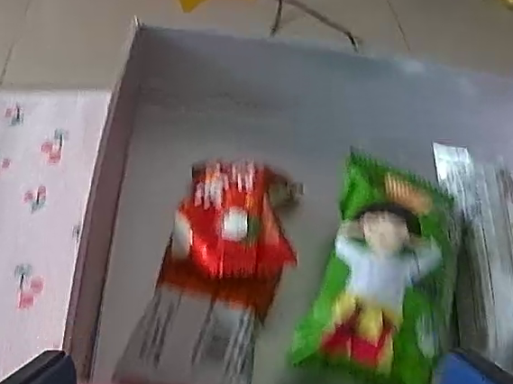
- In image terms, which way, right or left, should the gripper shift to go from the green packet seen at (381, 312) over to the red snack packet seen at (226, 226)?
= left
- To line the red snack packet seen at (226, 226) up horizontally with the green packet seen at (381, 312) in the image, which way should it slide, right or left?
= right
